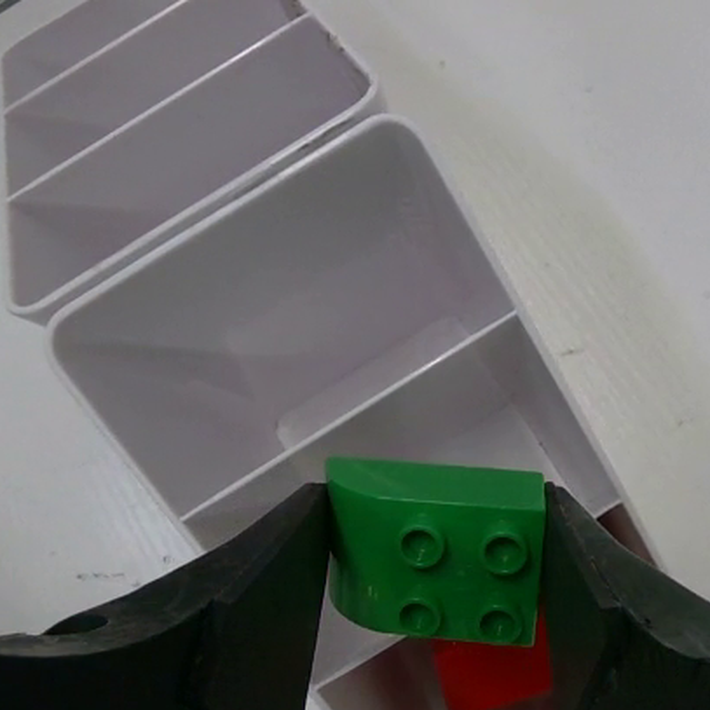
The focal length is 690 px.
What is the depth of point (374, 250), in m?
0.19
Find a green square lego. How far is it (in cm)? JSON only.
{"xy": [438, 541], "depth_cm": 12.9}
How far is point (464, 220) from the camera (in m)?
0.15
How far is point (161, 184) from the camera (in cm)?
19.4
